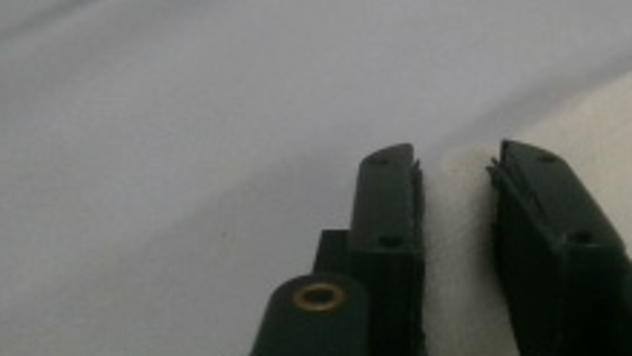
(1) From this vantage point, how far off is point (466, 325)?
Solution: 8.6 centimeters
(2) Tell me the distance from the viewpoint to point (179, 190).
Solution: 11.4 centimeters
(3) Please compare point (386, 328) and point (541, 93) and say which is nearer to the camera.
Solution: Point (386, 328)
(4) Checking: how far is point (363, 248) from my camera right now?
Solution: 7.3 centimeters
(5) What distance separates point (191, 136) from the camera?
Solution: 11.9 centimeters
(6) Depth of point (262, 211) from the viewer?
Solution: 11.4 centimeters
